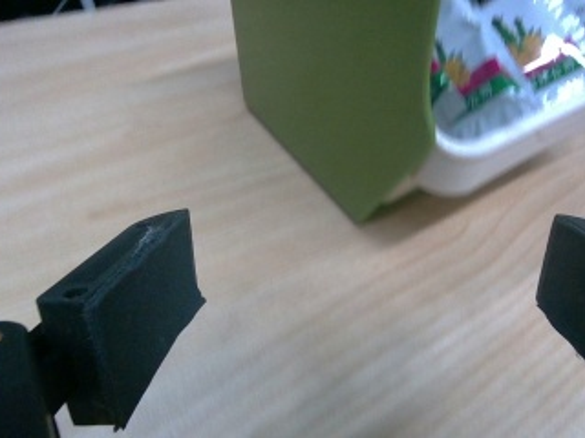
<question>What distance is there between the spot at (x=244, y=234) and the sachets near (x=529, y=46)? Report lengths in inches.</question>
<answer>5.6</answer>
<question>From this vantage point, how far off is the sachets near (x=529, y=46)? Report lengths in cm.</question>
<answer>15.0</answer>
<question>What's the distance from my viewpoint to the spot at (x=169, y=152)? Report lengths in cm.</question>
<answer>22.1</answer>
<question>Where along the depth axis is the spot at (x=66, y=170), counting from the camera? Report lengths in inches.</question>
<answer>8.4</answer>
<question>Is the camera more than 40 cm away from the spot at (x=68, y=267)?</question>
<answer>No</answer>
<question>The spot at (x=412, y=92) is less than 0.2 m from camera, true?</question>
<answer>Yes</answer>
